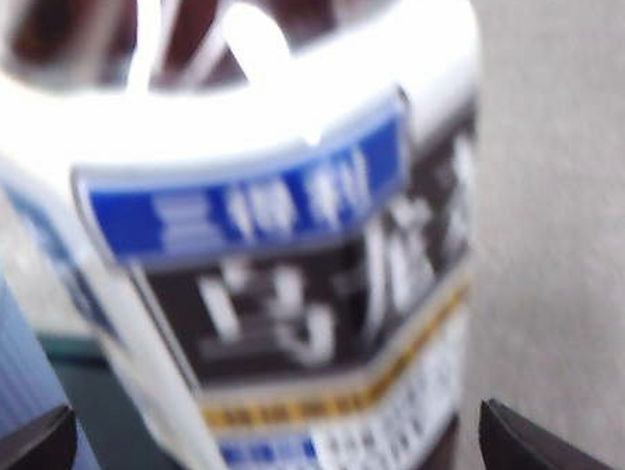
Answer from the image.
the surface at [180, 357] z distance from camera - 7.3 cm
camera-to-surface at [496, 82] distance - 36.2 cm
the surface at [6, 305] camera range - 13.0 cm
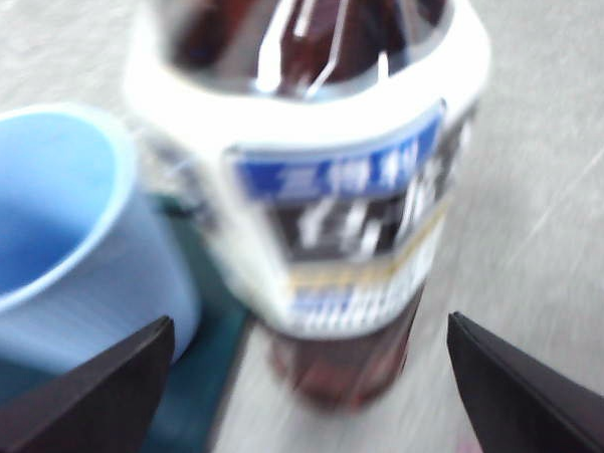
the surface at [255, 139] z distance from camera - 6.3 cm
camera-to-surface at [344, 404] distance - 19.2 cm
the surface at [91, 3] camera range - 40.5 cm
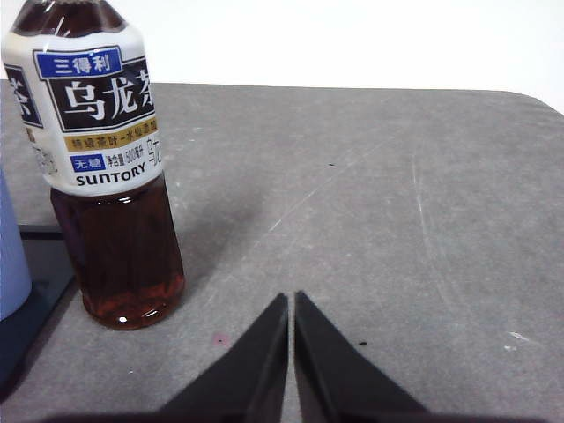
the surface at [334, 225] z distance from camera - 35.1 cm
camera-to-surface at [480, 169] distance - 44.8 cm
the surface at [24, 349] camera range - 22.7 cm
